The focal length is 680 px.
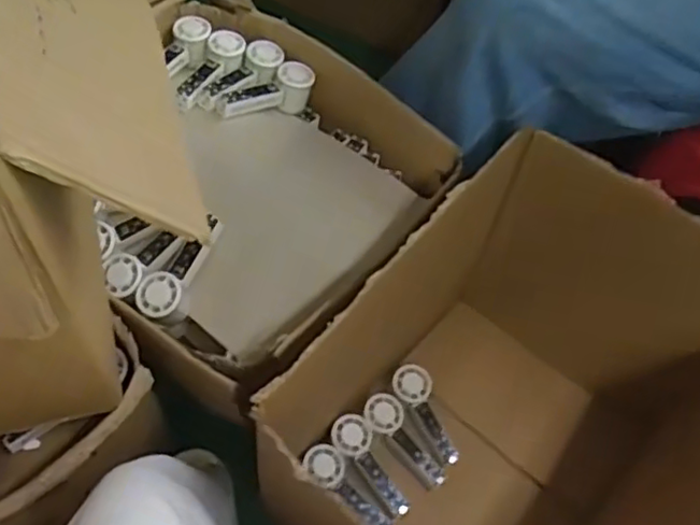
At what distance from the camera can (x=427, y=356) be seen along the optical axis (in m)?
1.116

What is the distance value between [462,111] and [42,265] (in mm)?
658

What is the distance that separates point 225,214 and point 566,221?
0.469m

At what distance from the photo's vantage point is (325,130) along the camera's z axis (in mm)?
1061

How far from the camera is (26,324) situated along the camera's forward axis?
443mm

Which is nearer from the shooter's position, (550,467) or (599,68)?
(599,68)

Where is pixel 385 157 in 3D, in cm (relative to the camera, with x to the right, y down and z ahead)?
(5.1, -15.6, 101.8)

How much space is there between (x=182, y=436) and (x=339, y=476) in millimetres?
240

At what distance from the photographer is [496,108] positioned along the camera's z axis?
0.937 meters

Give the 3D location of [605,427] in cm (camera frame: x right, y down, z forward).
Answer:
(36.2, 23.5, 101.4)

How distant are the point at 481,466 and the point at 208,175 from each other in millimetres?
586

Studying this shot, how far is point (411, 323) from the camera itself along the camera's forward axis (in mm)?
1066

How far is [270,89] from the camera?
40.43 inches

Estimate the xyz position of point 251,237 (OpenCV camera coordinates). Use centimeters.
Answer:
(-14.7, -3.7, 99.7)

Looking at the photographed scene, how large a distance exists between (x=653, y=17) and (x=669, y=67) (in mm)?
61

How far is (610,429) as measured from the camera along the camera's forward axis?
100.8 cm

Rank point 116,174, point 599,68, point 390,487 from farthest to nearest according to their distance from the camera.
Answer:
1. point 390,487
2. point 599,68
3. point 116,174

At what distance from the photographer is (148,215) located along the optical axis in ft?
1.416

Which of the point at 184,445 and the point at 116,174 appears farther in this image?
the point at 184,445

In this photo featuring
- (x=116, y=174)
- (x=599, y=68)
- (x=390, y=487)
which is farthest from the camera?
(x=390, y=487)

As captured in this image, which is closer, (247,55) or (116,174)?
(116,174)

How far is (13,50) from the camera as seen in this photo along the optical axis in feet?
1.252

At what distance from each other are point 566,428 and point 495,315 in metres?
0.195
